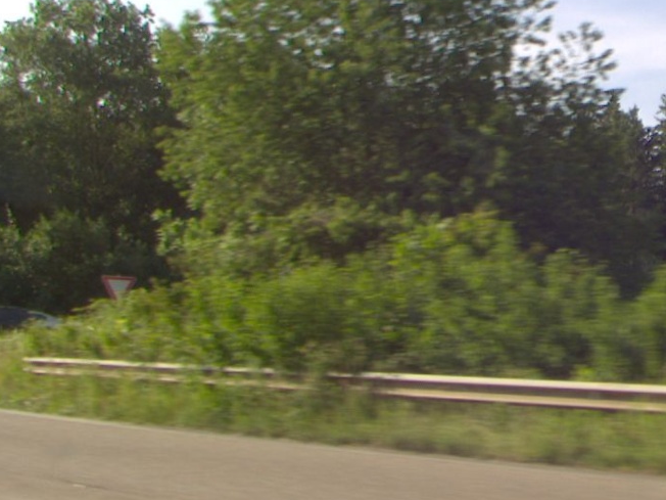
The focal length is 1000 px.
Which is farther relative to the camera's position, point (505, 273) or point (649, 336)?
point (505, 273)

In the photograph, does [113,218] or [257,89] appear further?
[113,218]

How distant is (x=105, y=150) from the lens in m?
80.9

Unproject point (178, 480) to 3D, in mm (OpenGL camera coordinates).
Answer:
(-1389, -2064, -9814)

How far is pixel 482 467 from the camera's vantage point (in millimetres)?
10169

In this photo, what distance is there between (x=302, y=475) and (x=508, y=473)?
6.53 ft

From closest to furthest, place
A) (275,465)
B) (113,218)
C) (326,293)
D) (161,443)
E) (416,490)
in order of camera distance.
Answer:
(416,490) → (275,465) → (161,443) → (326,293) → (113,218)

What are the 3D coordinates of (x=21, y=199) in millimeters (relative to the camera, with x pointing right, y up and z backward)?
(-20510, 3129, -75395)

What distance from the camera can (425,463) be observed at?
417 inches

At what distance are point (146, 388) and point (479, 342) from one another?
17.9ft

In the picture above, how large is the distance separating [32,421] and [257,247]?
5.78 metres

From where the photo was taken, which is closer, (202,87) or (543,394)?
(543,394)

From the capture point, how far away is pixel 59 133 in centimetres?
8089

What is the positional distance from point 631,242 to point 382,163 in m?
6.02

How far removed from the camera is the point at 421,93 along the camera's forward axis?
66.8ft

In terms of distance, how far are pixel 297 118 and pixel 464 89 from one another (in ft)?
14.3

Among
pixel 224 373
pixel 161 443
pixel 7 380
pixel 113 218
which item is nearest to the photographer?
pixel 161 443

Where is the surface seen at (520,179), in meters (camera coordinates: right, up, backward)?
(3.71, 1.37, -19.74)

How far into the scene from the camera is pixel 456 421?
1188 centimetres

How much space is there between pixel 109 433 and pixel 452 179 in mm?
9366

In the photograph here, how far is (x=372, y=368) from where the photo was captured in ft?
44.1

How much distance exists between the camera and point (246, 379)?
14.6 metres

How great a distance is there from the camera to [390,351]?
49.8 ft
